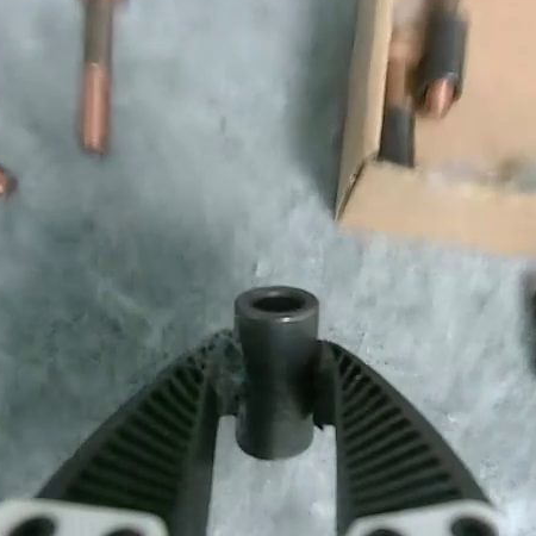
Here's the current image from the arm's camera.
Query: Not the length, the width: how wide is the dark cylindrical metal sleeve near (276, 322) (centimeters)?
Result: Around 1.5 centimeters
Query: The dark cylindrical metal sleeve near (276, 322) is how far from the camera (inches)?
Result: Around 4.3 inches
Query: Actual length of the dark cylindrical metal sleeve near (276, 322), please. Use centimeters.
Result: Around 3.8 centimeters
